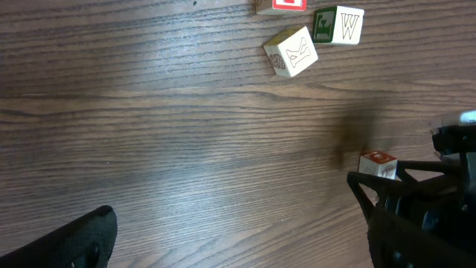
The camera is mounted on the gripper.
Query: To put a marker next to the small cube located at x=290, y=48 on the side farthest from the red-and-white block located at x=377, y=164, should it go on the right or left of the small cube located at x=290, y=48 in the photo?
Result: left
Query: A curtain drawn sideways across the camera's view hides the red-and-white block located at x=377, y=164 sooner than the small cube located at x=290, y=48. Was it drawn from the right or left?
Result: right
